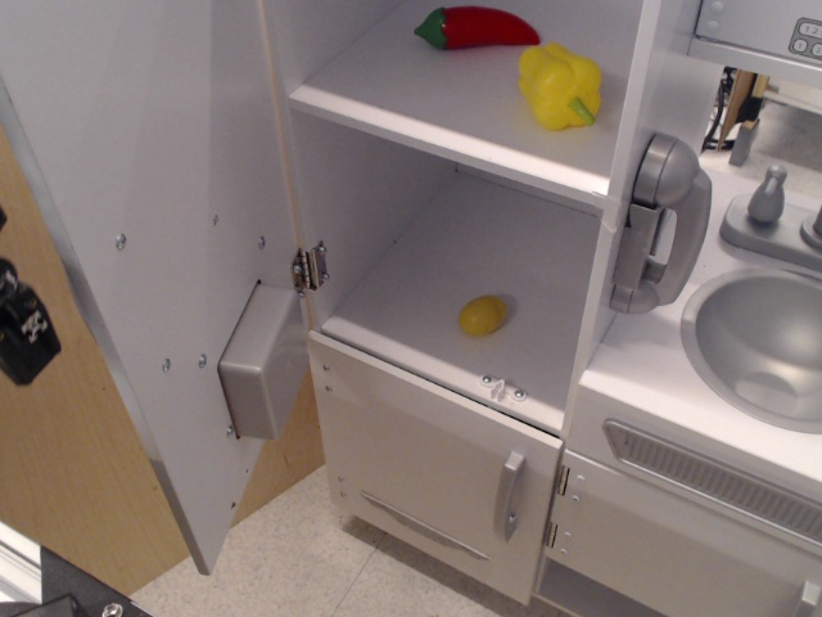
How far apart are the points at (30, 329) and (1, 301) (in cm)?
2.3
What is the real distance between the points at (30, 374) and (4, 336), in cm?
3.8
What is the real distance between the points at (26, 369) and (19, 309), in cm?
4.1
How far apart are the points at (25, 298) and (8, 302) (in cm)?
1.5
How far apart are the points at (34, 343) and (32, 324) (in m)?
0.031
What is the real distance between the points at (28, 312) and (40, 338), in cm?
3.5
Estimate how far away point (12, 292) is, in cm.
32.5
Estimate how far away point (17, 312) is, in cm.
33.4
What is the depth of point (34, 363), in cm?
37.1
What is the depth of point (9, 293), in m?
0.323
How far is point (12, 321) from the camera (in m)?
0.336
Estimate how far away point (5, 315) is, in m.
0.337
